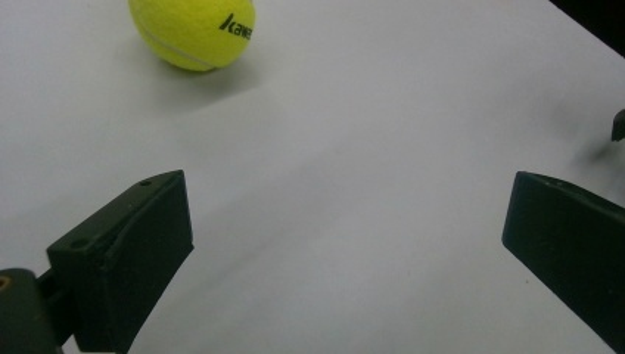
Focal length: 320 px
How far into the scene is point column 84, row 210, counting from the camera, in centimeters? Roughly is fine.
Roughly 15 cm.

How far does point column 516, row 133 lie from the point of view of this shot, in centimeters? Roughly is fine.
The camera is 26 cm from point column 516, row 133.

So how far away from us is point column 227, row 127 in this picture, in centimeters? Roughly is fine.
About 19 cm.

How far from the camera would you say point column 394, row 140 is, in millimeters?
It's 218 mm away.

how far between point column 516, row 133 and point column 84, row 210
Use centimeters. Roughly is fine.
About 30 cm.

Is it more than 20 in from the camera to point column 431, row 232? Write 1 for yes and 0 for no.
0

